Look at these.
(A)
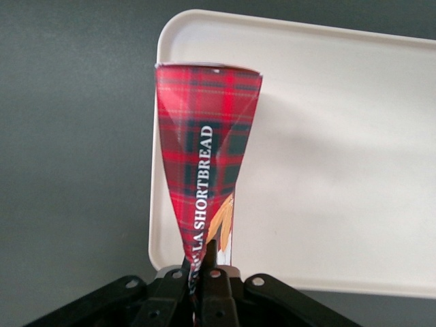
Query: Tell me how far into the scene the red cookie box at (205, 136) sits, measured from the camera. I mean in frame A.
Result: Around 0.102 m.
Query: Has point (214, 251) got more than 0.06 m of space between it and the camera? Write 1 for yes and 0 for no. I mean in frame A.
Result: 1
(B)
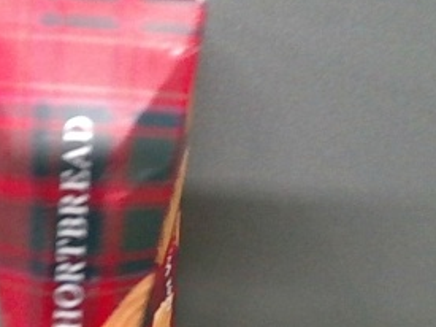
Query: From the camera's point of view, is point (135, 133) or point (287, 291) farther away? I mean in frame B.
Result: I think point (287, 291).
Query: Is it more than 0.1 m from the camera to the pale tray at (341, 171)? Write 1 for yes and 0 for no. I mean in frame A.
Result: 1
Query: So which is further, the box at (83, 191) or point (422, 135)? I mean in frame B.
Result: It's point (422, 135).
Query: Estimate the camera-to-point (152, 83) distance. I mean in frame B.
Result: Close to 0.108 m.
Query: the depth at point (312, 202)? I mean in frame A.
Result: It's roughly 0.276 m from the lens.
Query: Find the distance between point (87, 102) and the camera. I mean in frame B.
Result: It's 0.104 m away.
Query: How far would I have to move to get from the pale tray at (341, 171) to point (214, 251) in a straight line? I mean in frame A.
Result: Around 0.183 m, point to point.
